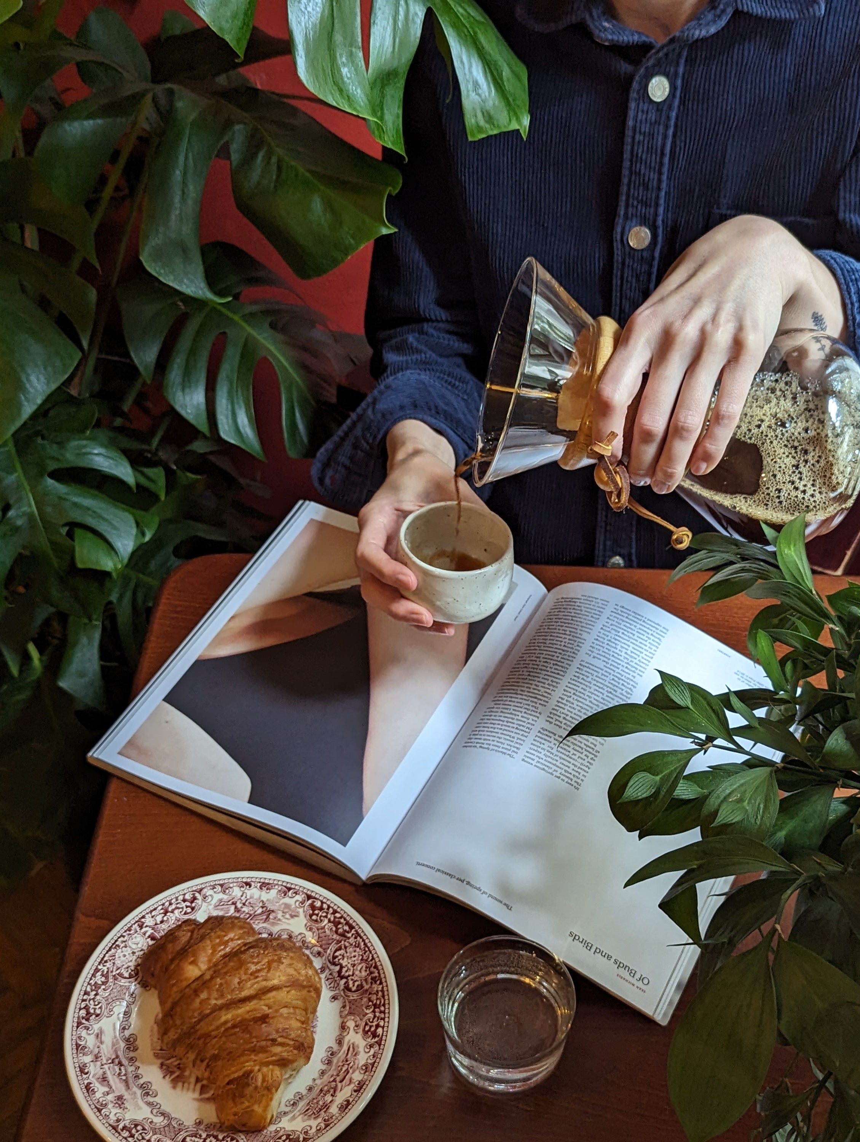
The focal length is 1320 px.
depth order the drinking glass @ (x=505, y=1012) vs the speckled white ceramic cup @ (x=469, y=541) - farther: the speckled white ceramic cup
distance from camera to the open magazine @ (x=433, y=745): 86.8 centimeters
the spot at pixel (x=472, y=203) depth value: 102.4 centimeters
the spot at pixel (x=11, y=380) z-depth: 88.0 centimeters
